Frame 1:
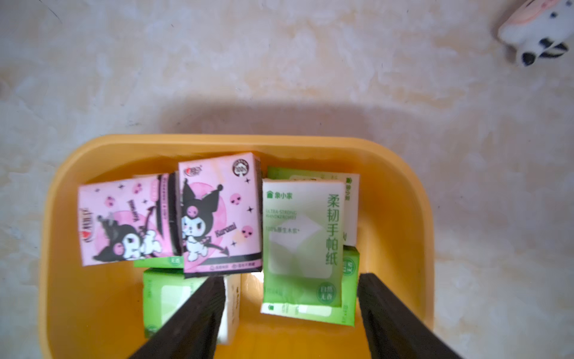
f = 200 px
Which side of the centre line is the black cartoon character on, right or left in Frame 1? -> Left
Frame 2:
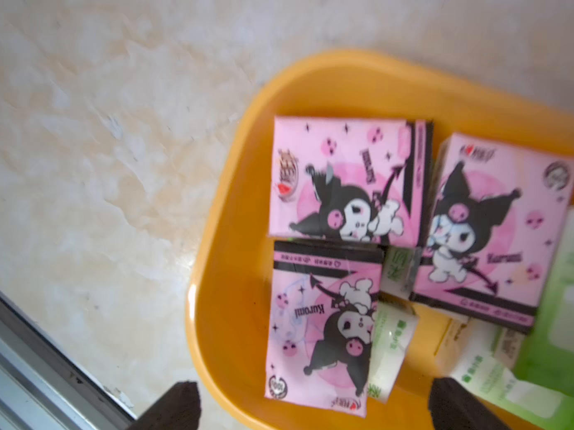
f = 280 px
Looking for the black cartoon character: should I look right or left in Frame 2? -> Right
